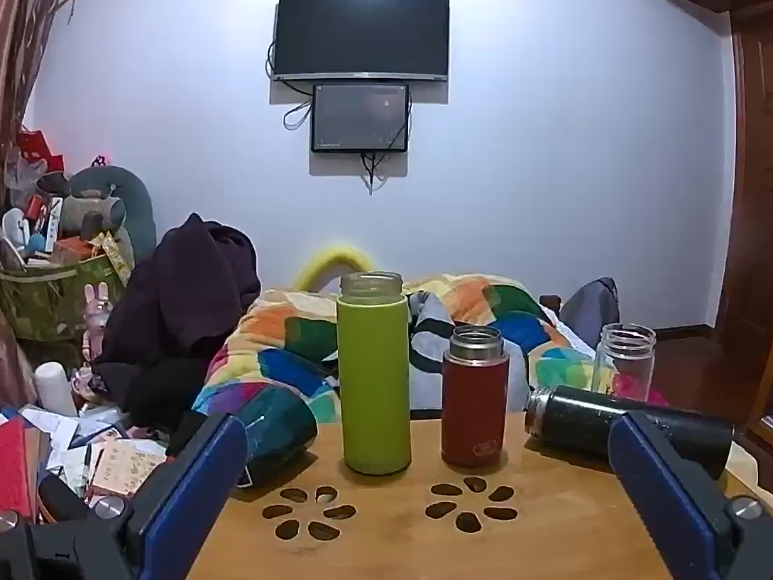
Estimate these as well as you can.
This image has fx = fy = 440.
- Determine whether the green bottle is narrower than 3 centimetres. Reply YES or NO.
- NO
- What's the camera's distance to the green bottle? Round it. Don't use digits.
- Thirty-five centimetres
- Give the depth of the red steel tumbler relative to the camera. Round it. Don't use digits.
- Thirty-seven centimetres
